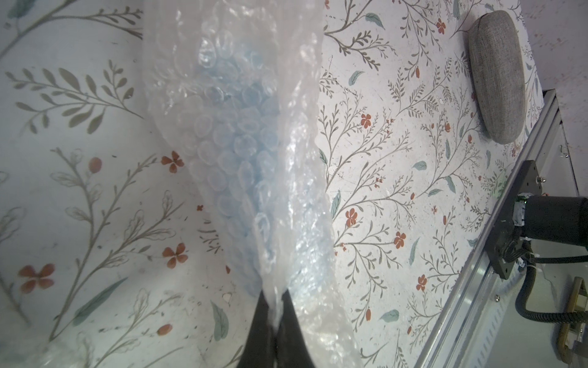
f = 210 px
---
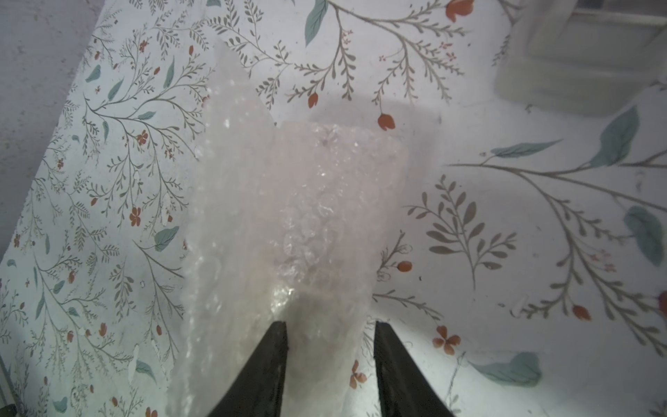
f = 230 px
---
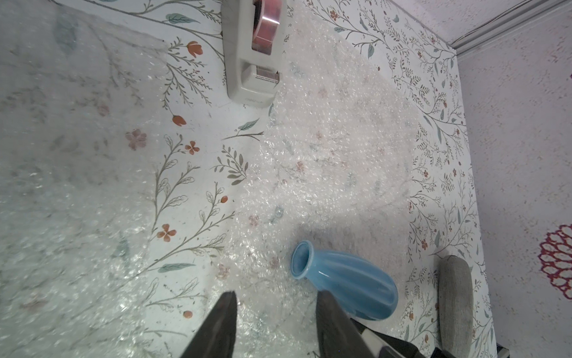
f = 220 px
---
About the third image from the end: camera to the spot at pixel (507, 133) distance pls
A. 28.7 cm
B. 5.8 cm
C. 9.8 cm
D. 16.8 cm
A.
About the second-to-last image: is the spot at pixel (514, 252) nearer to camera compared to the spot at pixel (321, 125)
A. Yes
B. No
A.
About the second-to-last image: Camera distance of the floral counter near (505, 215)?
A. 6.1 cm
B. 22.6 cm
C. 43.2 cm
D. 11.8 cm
D.
